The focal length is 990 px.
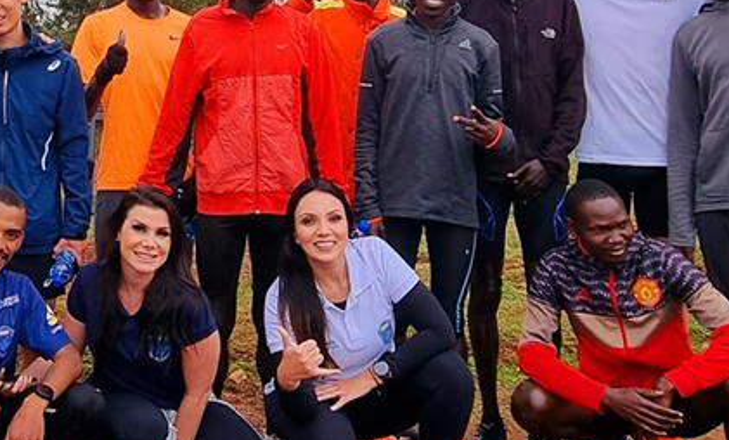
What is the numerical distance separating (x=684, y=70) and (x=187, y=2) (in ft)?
46.3

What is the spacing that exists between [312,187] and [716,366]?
1.67 metres

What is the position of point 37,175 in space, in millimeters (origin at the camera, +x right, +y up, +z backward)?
(-1363, 187, -4011)

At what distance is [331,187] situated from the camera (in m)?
3.94

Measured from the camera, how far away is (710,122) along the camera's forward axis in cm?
428

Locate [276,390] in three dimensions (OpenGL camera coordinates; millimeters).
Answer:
(-349, -674, -3889)

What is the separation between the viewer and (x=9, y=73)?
13.1 feet

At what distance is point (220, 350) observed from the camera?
4163mm

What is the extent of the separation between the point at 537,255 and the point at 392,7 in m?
1.56

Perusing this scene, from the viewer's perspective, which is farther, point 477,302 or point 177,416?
point 477,302

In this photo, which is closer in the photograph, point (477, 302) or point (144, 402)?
point (144, 402)

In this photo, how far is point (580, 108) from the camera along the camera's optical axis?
4544 millimetres

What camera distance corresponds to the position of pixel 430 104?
433 centimetres

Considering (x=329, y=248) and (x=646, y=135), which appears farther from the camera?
(x=646, y=135)

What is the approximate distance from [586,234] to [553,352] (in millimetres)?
492

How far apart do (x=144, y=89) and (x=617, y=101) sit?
7.25 ft

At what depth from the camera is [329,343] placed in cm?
395

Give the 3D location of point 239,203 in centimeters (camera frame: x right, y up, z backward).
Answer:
(-54, 7, -428)

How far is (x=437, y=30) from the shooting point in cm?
437

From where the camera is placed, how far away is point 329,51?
4.54 metres

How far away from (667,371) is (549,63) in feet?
4.66
